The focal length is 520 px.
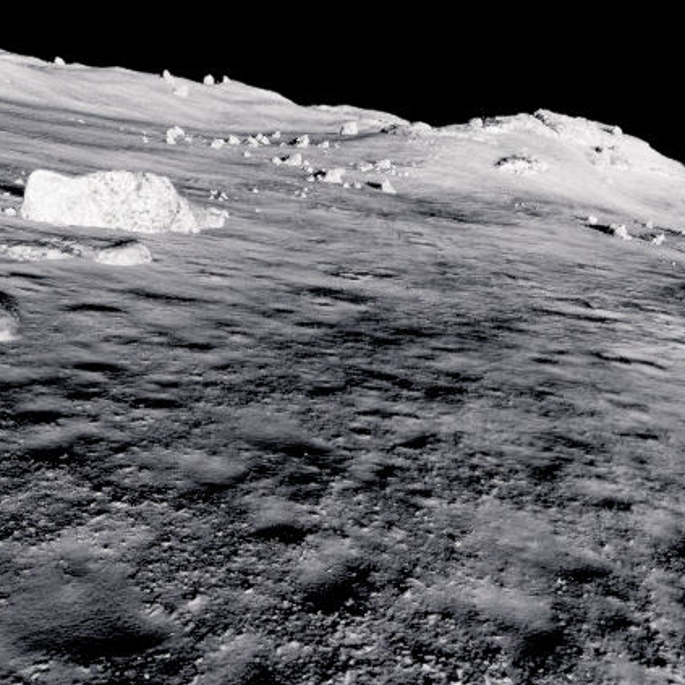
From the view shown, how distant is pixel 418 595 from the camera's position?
582cm

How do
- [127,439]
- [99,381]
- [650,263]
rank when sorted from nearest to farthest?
[127,439] → [99,381] → [650,263]

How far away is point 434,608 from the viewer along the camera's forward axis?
570cm

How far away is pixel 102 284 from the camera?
1342 centimetres

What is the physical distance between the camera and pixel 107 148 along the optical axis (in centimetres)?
4259

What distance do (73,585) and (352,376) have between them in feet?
24.2

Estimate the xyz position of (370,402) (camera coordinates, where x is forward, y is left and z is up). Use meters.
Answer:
(10.35, -0.51, -1.20)

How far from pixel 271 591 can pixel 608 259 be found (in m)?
39.0

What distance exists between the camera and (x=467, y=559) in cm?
660

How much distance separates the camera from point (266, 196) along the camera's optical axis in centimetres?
3640

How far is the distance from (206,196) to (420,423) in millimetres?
27209

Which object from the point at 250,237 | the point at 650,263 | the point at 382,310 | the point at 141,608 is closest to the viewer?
the point at 141,608

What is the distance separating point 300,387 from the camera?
33.6 ft

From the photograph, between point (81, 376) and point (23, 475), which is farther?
point (81, 376)

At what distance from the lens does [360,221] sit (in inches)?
1339

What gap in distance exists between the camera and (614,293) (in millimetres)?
27098

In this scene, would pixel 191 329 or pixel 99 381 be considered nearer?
pixel 99 381

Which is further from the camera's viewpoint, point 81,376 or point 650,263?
point 650,263

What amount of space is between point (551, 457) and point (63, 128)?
181ft

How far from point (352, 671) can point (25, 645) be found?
287 cm

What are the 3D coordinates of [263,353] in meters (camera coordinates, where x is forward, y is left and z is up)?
(11.47, 1.80, -0.26)

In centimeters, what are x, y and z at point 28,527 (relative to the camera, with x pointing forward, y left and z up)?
(531, 342, -201)

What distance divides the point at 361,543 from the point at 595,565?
10.6ft
